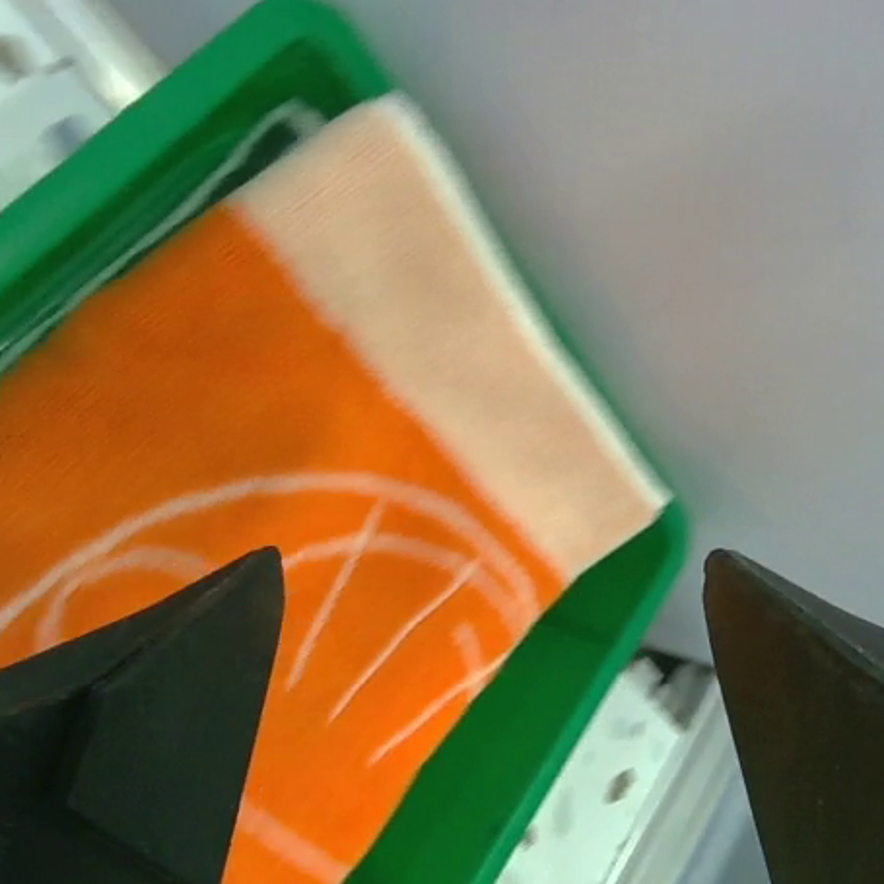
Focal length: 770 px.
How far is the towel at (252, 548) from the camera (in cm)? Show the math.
True size ≈ 17.2 cm
Edges: (64, 322), (426, 757)
Size in pixels = sqrt((426 - 64)^2 + (757 - 322)^2) = 566 px
Distance = focal length * true size / size in pixels = 770 * 17.2 / 566 = 23.4 cm
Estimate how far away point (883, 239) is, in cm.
17.8
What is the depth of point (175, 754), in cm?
9.9
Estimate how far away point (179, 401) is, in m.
0.199
